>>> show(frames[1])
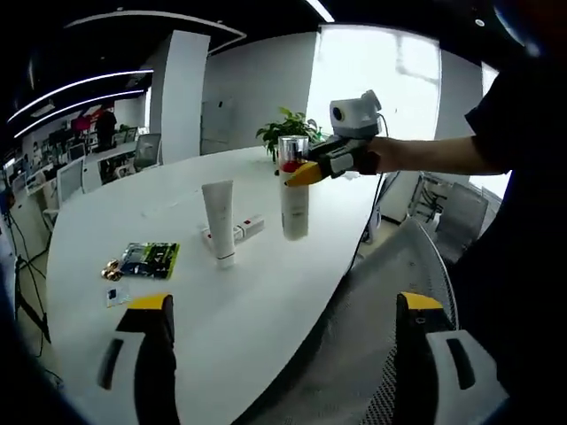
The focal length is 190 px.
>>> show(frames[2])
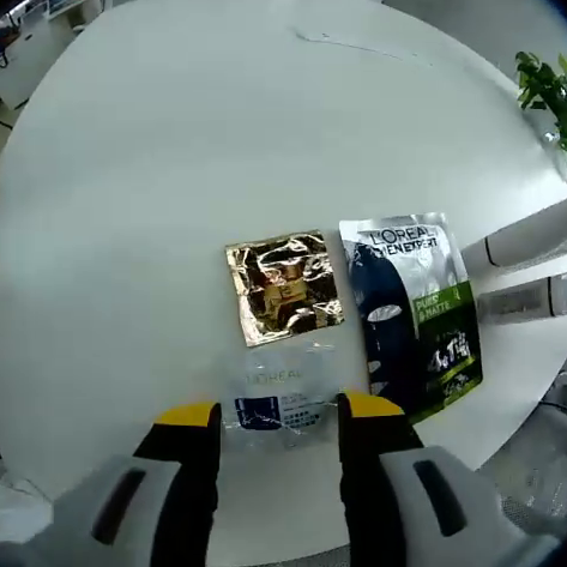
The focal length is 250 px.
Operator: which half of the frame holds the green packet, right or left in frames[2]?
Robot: right
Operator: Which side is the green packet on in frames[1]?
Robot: left
